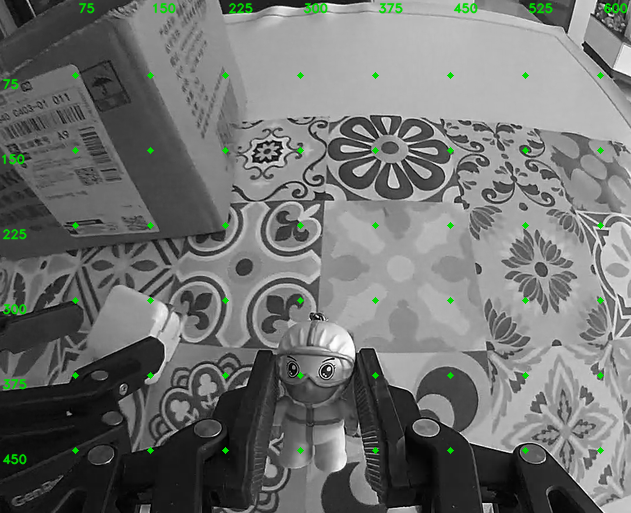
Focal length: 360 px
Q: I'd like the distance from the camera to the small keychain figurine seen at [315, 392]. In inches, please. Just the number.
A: 4.0
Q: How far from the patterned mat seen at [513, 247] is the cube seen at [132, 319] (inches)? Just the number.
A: 8.9
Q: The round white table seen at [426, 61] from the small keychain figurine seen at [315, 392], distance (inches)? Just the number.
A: 13.9
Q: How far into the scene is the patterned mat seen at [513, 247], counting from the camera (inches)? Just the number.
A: 7.9
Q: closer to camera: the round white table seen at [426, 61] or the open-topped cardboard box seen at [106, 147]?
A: open-topped cardboard box
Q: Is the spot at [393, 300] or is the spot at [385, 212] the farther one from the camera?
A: spot at [385, 212]
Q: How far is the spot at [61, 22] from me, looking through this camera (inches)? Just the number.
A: 7.5
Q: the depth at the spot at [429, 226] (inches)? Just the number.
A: 8.5
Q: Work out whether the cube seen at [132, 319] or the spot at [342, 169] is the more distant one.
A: spot at [342, 169]
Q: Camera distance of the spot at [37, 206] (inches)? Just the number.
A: 7.1
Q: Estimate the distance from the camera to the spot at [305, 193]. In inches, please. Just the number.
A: 9.4
